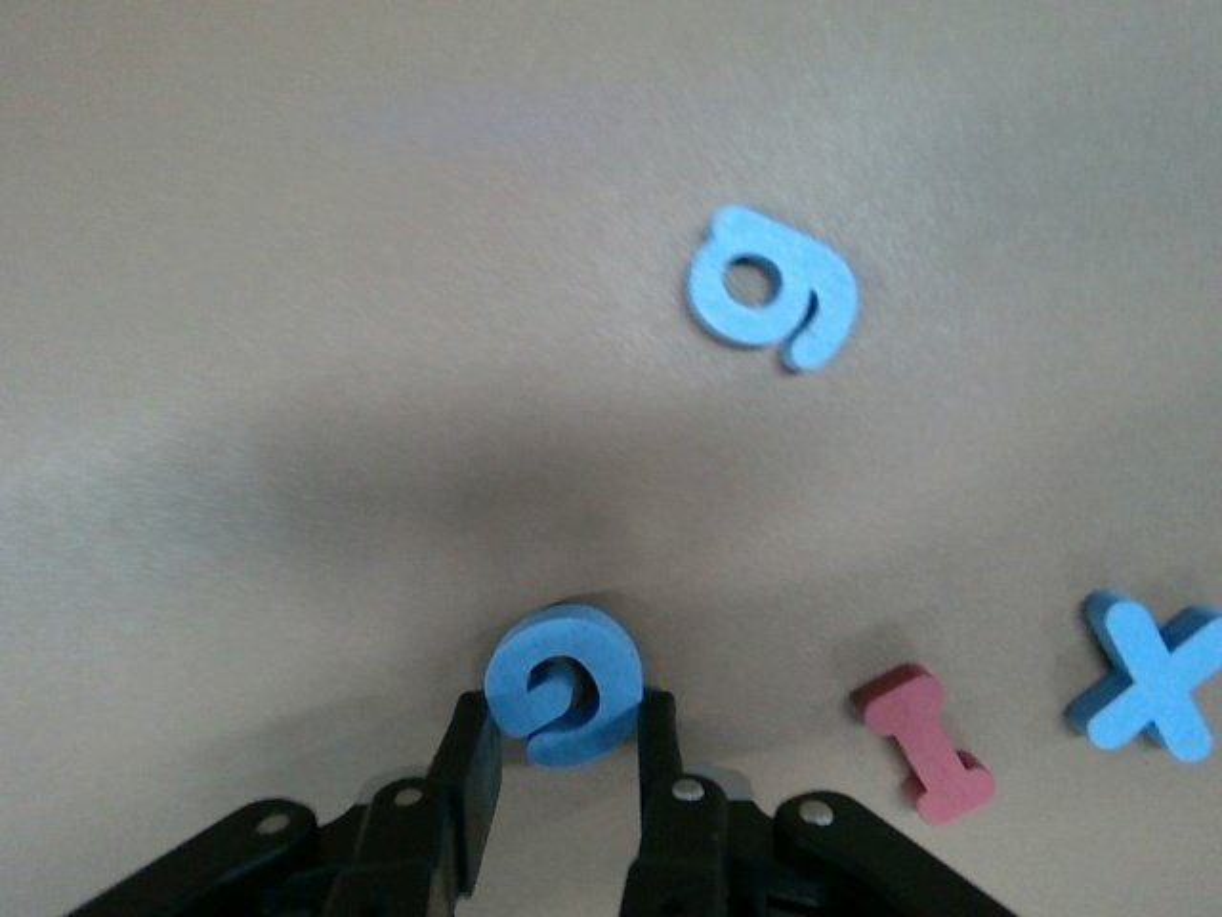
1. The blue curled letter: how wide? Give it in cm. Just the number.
3.2
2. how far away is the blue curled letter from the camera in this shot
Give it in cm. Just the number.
14.6
